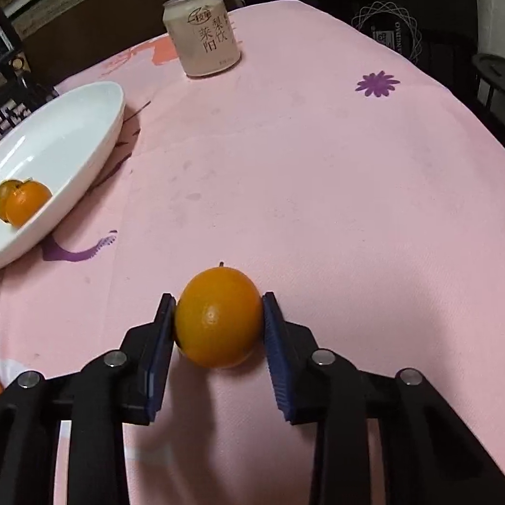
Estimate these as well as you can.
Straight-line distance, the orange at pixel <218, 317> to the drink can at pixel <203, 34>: 263 mm.
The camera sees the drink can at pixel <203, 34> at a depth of 246 mm.
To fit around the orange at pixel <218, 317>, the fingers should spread 33 mm.
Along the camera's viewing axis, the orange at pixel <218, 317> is 101 mm out.
